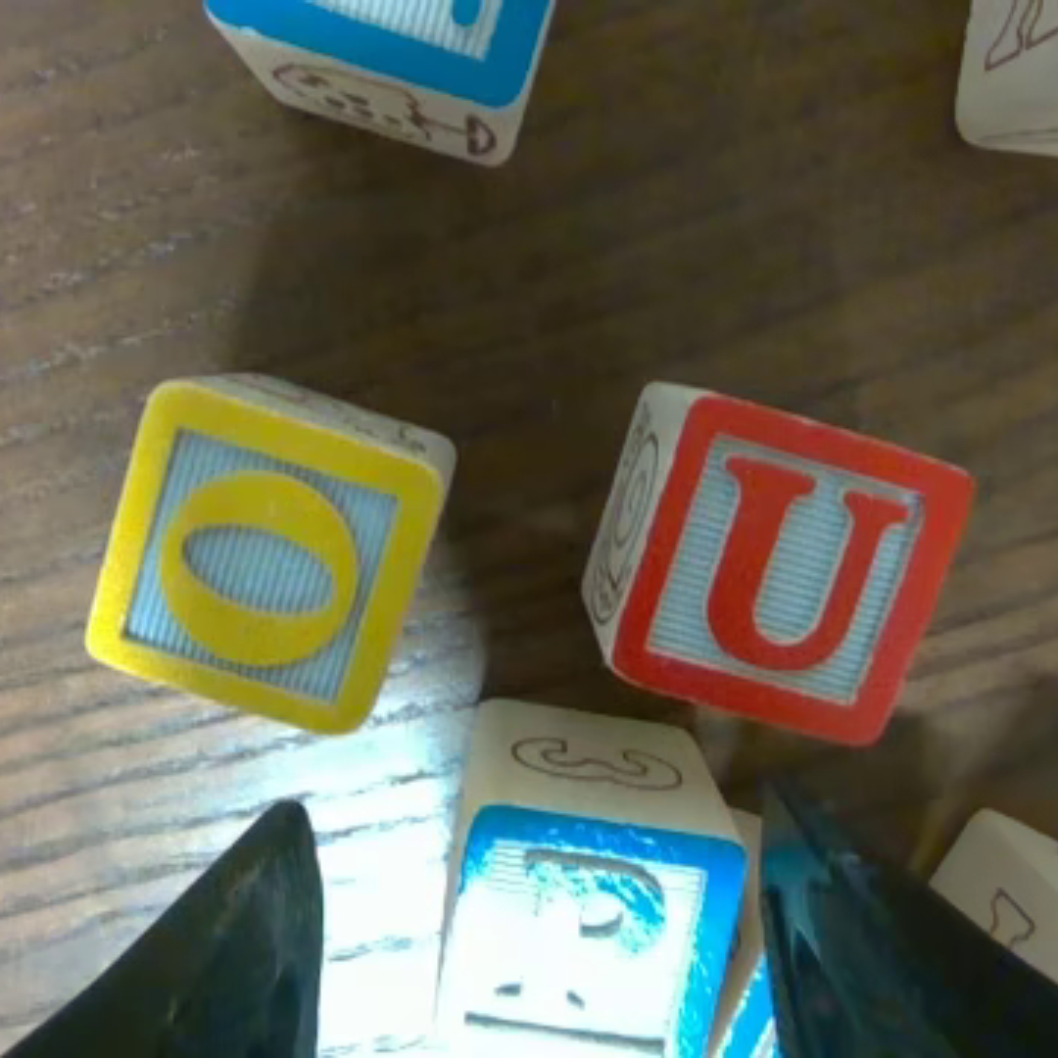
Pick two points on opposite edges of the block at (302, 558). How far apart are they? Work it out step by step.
True size ≈ 3.0 cm
Edges: (122, 501), (413, 593)
Size in pixels = √((413 - 122)² + (593 - 501)²) = 305 px
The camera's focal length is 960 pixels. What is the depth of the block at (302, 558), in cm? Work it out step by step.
Distance from the camera = focal length × true size / size in pixels = 960 × 3.0 / 305 = 9.4 cm
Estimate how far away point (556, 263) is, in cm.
11.8
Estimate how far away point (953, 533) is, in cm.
9.4
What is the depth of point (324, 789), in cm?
13.0
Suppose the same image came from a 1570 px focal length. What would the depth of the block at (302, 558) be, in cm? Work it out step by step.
Distance from the camera = focal length × true size / size in pixels = 1570 × 3.0 / 305 = 15.4 cm
